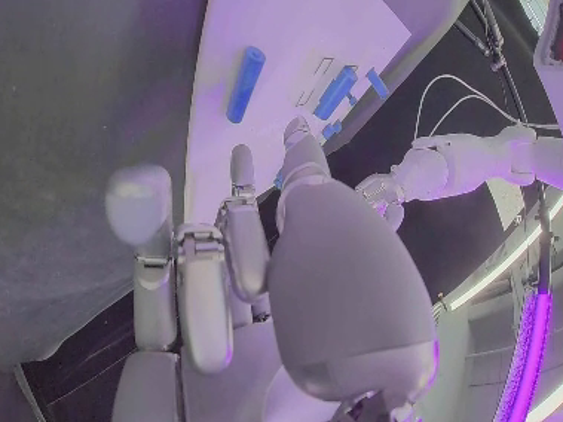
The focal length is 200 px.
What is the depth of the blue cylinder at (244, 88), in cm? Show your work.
Actual size ≈ 4.9 cm
Edge pixels: (234, 123), (257, 47)
Apparent size = √((257 - 234)² + (123 - 47)²) = 79 px
Distance from the camera = focal length × actual size / apparent size = 200 × 4.9 / 79 = 12.4 cm
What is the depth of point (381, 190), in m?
0.393
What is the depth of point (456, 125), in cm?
56.4
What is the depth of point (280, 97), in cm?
19.1
